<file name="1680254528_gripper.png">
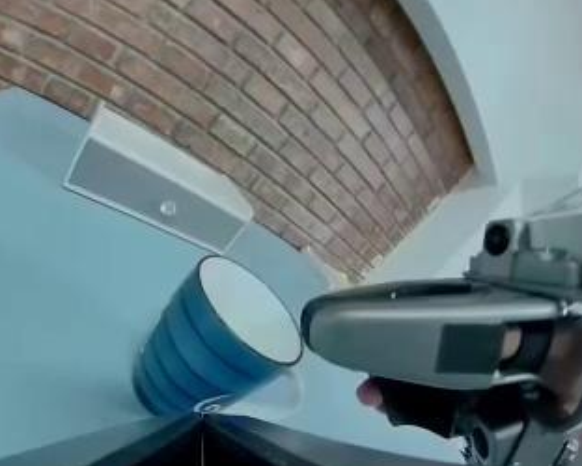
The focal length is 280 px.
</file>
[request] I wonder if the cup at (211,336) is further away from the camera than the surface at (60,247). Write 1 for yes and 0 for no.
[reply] 0
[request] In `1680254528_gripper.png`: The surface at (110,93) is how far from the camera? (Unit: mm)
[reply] 473 mm
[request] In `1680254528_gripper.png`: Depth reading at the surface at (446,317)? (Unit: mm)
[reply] 104 mm
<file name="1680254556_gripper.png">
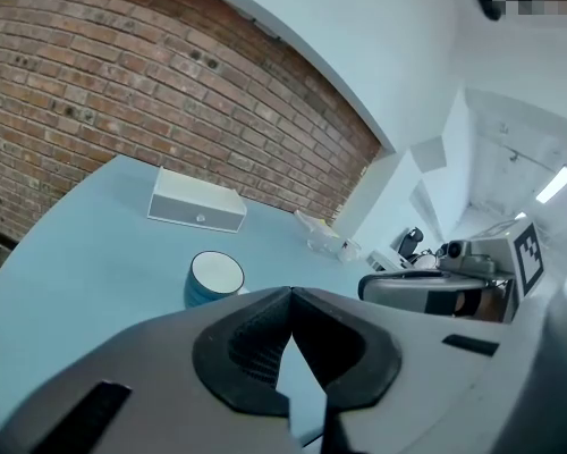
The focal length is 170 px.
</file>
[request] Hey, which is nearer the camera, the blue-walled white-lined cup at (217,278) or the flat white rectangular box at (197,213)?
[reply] the blue-walled white-lined cup
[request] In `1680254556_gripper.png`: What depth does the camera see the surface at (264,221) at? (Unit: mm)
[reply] 667 mm
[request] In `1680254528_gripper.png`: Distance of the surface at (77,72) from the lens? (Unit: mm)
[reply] 419 mm
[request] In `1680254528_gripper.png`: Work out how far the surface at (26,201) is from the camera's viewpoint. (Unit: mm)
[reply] 181 mm
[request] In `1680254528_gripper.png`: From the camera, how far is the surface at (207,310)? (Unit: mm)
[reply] 115 mm
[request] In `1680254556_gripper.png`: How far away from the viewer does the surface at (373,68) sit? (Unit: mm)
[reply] 503 mm
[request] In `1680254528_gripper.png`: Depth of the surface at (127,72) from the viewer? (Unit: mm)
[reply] 471 mm
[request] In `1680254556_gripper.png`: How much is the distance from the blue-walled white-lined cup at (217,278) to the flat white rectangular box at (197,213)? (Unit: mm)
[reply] 236 mm
